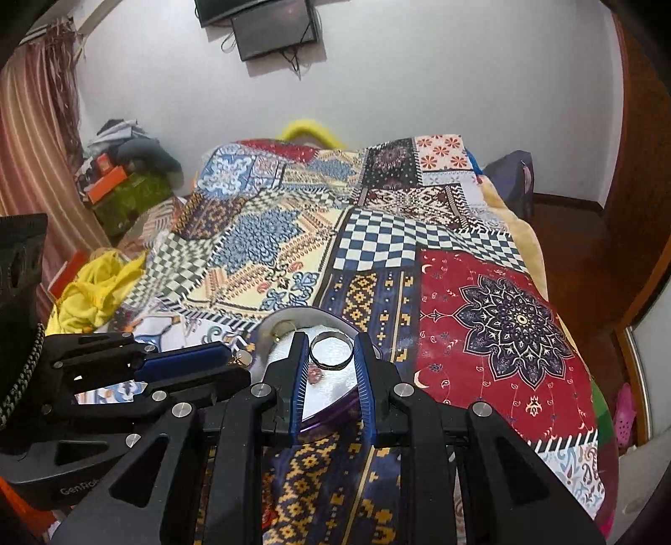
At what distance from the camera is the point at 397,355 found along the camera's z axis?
17.9 centimetres

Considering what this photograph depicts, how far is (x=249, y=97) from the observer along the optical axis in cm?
108.8

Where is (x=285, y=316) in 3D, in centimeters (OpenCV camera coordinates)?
(-3.3, 3.1, 20.3)

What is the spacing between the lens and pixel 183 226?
0.482 m

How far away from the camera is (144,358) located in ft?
0.350

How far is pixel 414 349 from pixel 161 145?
188.3cm

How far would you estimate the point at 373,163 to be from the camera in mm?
616

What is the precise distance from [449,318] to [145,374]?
0.208m

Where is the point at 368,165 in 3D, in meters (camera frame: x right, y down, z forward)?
(0.106, -0.289, 0.618)

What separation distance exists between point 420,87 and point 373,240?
1158 millimetres

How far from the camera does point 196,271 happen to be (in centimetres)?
32.9

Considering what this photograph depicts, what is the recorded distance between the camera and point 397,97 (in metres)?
1.004

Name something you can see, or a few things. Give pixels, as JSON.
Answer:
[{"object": "ring", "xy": [331, 350]}]

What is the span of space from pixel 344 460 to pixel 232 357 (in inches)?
3.65

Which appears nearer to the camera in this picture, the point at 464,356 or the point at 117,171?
the point at 464,356

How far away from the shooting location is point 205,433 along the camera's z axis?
0.202 feet

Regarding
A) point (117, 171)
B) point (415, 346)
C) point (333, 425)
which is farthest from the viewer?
point (117, 171)

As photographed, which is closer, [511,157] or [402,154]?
[402,154]
